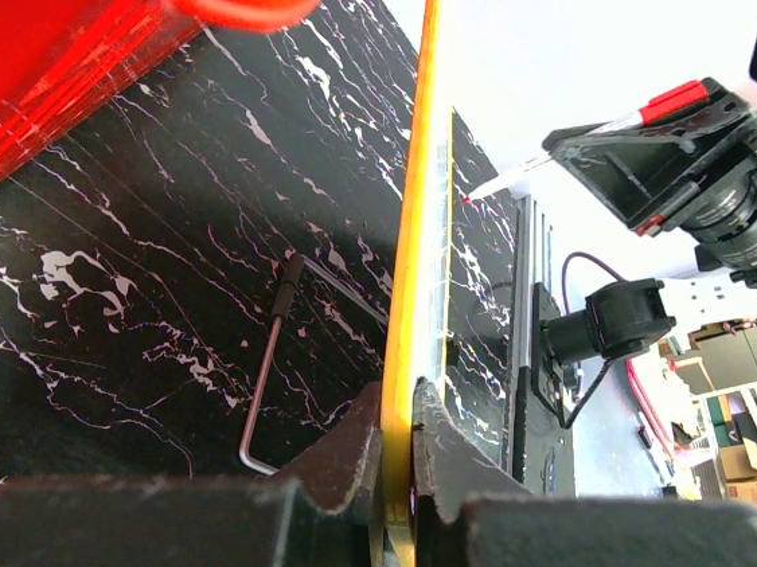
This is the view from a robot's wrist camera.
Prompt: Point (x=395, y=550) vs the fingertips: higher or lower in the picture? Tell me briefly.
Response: Point (x=395, y=550) is lower in the picture.

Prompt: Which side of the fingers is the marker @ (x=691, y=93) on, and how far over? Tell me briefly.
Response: Relative to the jaws, the side-to-side position of the marker @ (x=691, y=93) is 18.6cm right.

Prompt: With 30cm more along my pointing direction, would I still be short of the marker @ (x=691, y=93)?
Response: no

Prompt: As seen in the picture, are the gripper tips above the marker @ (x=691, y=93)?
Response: No.

